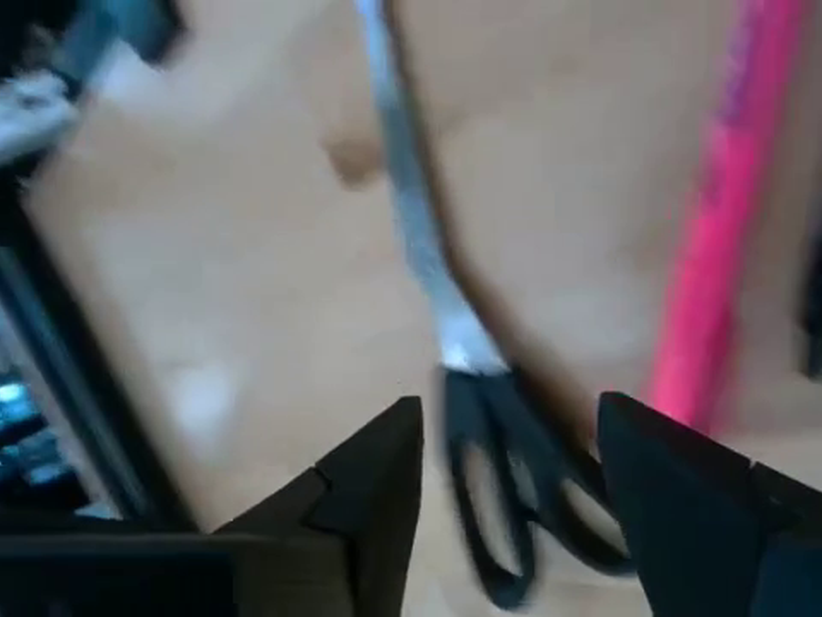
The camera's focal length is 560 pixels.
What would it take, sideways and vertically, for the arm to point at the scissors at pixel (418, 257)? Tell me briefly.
0.8 in left and 0.7 in up, roughly.
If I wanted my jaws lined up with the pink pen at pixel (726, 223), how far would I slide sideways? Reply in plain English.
1.5 in right to line up with the pink pen at pixel (726, 223).
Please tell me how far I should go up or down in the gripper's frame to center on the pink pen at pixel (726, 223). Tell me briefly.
Should be 1.5 in up.
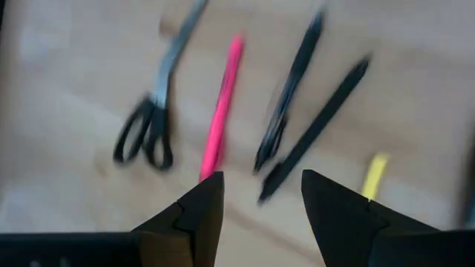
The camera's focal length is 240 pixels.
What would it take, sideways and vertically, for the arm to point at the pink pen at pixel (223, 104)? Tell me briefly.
1.0 in left and 0.4 in up, roughly.
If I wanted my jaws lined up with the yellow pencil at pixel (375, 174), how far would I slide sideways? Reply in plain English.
3.5 in right to line up with the yellow pencil at pixel (375, 174).
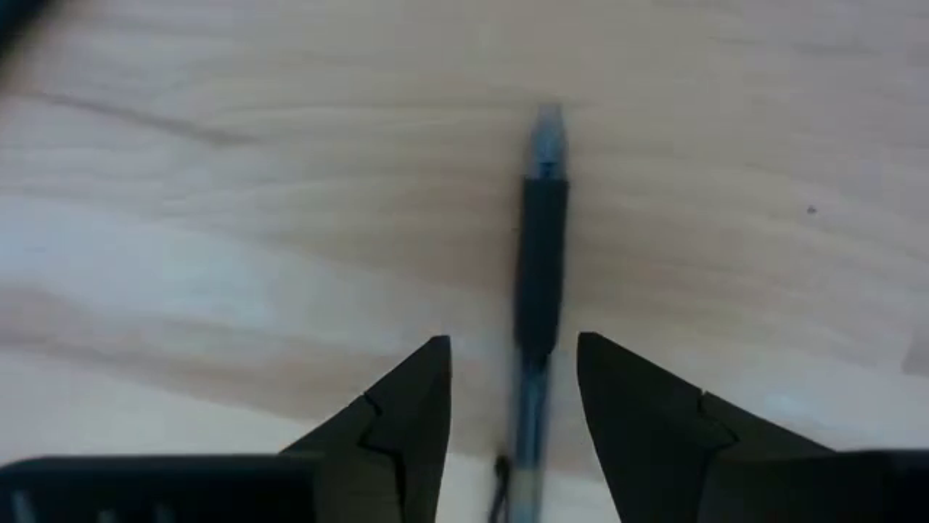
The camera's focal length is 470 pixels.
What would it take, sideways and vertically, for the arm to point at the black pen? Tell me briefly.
0.3 in right and 0.5 in up, roughly.
